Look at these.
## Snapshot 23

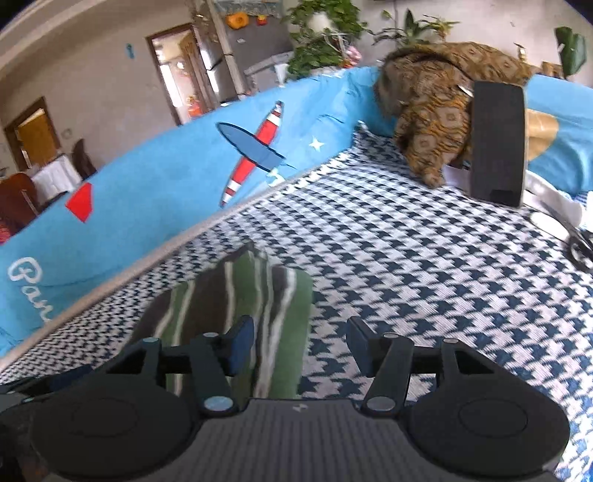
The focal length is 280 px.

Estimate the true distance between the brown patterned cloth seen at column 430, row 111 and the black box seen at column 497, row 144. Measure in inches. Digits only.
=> 3.7
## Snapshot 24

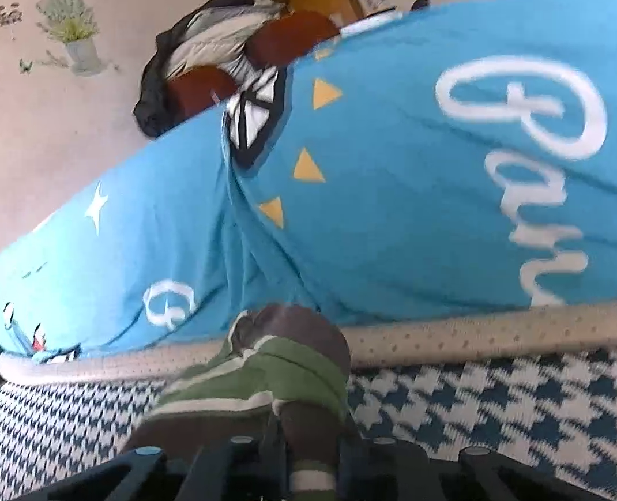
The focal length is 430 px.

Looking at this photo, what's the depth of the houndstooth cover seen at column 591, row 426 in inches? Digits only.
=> 5.1
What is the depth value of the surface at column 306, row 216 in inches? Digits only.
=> 10.2
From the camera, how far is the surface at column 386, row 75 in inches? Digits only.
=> 8.7
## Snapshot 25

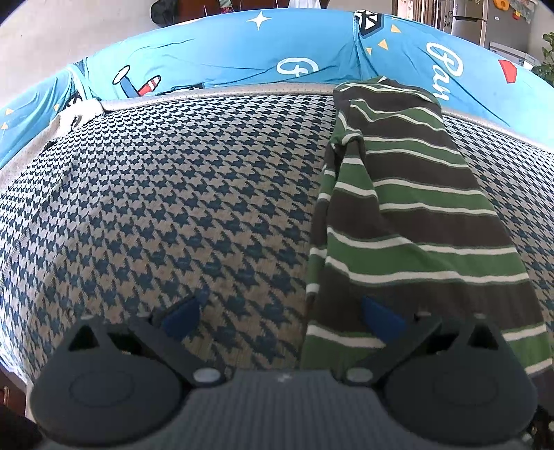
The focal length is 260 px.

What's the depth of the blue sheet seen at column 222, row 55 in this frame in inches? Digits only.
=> 16.1
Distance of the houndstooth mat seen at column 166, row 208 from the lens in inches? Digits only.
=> 8.8
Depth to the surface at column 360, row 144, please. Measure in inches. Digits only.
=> 9.0
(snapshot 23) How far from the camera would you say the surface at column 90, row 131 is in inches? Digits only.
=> 105.1
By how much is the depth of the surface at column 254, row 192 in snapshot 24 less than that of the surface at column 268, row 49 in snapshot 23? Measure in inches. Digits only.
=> 56.4
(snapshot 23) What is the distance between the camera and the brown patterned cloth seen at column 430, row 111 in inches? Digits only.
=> 11.0
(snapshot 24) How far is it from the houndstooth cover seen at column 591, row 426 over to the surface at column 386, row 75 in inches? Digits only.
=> 7.8
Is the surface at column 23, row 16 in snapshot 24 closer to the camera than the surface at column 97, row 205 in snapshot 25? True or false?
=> False.
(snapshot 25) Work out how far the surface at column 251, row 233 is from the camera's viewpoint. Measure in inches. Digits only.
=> 7.8
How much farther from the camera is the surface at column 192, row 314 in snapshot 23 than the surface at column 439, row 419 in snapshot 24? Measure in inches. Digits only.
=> 1.7
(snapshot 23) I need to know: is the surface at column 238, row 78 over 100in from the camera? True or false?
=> False.
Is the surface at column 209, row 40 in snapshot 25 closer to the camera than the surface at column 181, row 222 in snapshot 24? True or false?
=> False.
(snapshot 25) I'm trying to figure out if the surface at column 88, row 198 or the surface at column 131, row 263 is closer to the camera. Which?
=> surface at column 131, row 263
